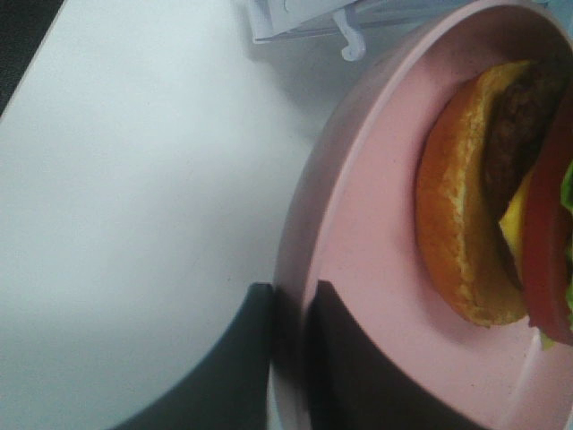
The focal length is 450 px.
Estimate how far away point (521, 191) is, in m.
0.137
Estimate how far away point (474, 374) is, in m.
0.191
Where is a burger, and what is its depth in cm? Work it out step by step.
Pixel: (494, 178)
Edge pixels: (494, 66), (494, 324)
Apparent span = 324 - 66 = 258 px
Physical span ≈ 9.4 cm
Depth = focal length * physical span / apparent span = 450 * 9.4 / 258 = 16.4 cm
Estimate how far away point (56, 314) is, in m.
0.220
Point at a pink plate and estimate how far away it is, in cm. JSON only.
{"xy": [349, 228], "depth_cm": 14.9}
